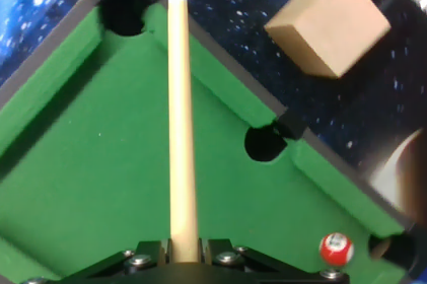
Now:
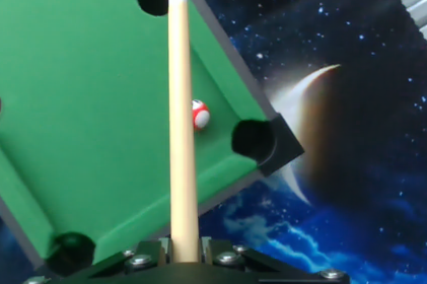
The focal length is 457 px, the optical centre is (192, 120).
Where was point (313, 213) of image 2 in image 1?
out of view
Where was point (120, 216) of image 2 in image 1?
out of view
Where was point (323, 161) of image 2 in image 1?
[426, 220]
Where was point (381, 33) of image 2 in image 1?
out of view
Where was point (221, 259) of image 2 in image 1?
on the gripper
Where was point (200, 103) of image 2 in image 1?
[342, 239]
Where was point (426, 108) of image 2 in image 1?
out of view
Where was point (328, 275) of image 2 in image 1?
on the gripper
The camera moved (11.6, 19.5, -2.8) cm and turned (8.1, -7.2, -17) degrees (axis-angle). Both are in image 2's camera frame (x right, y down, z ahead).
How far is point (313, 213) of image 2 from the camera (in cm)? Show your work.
In image 1: out of view, so can't triangulate
Depth ≈ 43.7 cm
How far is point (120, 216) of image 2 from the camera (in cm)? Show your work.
In image 1: out of view, so can't triangulate
Depth ≈ 37.7 cm
